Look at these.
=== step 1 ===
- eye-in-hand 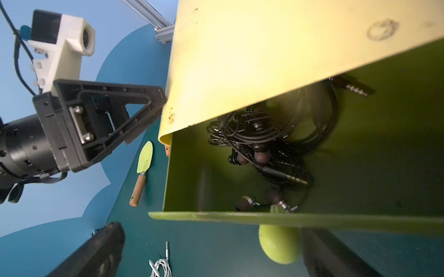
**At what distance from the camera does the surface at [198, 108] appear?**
141 mm

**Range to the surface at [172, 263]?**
405 mm

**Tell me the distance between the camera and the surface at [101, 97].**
151 mm

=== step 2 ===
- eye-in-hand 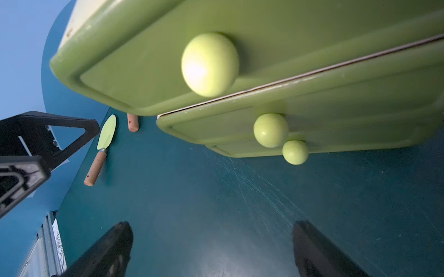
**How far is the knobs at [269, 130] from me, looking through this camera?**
126 mm

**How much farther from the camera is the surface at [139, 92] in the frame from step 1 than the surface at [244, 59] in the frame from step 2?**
72 mm

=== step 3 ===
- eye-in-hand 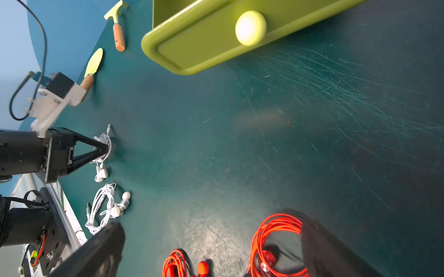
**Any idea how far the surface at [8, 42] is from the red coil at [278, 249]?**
779 mm

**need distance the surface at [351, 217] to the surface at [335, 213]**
11 mm

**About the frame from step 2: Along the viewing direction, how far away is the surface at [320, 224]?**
208 mm

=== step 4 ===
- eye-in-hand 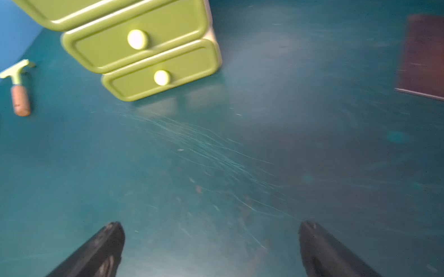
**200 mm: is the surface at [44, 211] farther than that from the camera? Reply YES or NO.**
YES

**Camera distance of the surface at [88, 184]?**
305 mm

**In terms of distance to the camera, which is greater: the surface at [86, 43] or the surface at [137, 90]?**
The surface at [137, 90]

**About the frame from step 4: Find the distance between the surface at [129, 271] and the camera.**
244 mm

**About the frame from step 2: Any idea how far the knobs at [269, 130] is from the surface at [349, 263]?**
72 mm

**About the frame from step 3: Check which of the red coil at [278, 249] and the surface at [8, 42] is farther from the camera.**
The surface at [8, 42]

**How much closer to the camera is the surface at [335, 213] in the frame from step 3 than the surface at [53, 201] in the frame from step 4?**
124 mm

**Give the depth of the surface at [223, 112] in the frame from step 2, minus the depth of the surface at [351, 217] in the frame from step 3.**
-44 mm

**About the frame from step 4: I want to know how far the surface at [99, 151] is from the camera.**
328 mm

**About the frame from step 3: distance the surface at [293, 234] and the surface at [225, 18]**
190 mm

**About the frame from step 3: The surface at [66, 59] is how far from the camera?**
554 mm

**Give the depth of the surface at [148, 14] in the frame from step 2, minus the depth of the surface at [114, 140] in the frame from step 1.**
-82 mm

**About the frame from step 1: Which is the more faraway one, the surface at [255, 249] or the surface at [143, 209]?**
The surface at [143, 209]

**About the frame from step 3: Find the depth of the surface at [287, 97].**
227 mm

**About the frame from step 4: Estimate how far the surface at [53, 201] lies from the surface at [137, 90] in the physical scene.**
227 mm

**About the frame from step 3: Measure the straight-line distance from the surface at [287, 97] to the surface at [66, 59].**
688 mm

